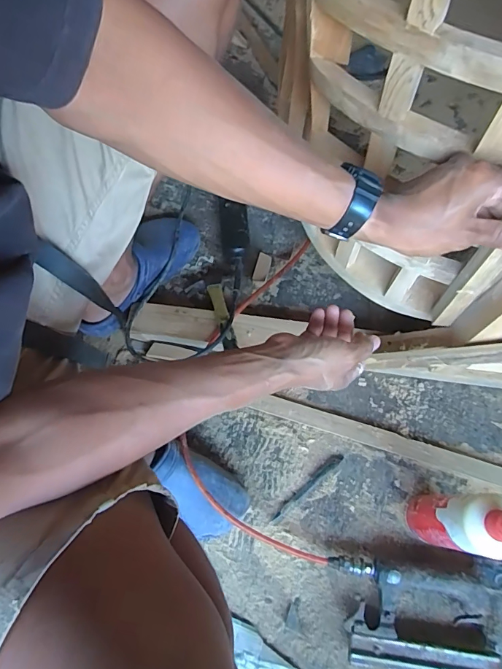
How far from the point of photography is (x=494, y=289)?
47.9cm

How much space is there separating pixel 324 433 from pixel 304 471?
6.6 cm

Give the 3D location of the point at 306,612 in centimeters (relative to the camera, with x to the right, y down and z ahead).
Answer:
(7.6, 38.2, 54.9)

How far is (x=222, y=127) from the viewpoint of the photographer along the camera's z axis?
0.286 metres

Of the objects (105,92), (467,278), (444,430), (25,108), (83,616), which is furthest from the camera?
(444,430)

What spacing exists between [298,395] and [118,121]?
18.92 inches

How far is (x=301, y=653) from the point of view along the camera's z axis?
533 millimetres

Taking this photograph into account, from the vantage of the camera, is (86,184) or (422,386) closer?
(86,184)

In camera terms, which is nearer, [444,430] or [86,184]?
[86,184]

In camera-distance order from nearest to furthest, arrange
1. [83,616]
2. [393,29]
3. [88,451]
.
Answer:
[83,616], [88,451], [393,29]

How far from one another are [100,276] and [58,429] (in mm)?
225

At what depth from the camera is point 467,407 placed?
0.648 metres

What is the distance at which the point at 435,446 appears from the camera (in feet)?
2.024

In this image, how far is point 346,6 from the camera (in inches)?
13.29

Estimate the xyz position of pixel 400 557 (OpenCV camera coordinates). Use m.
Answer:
(0.204, 0.306, 0.551)

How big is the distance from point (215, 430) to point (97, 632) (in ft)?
1.381

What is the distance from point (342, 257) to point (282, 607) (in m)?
0.491

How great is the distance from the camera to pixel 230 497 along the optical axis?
55.5 cm

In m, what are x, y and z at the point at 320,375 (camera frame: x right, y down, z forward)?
(0.069, 0.041, 0.406)

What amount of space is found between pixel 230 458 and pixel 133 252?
1.152 feet

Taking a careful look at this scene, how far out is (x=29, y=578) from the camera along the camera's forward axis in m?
0.236

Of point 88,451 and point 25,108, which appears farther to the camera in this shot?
point 25,108

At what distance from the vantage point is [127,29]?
9.76 inches
